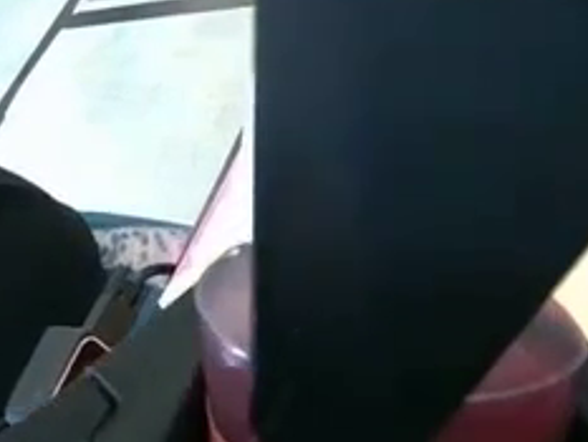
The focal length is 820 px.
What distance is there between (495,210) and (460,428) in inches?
0.91

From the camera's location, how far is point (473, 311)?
5.4cm

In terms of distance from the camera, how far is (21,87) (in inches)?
91.94

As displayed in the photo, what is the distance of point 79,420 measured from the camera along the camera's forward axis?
0.219 ft

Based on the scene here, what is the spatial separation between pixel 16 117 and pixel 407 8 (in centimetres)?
235.1

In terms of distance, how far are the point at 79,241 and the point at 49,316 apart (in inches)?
4.72

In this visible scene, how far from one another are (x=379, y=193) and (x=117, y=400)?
0.032m

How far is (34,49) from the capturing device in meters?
2.444

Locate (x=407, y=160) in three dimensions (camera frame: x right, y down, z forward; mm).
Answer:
(7, -4, 51)

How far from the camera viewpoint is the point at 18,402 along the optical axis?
0.345m

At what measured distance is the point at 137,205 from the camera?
5.885 ft

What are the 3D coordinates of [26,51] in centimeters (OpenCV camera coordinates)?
(-81.8, -51.7, 244.8)

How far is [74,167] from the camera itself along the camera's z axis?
198.3 centimetres

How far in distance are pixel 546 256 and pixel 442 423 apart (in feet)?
0.054

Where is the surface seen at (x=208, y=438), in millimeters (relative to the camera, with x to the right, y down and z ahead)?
(-8, 21, 80)

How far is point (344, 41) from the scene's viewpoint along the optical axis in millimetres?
48

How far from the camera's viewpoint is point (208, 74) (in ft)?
6.473
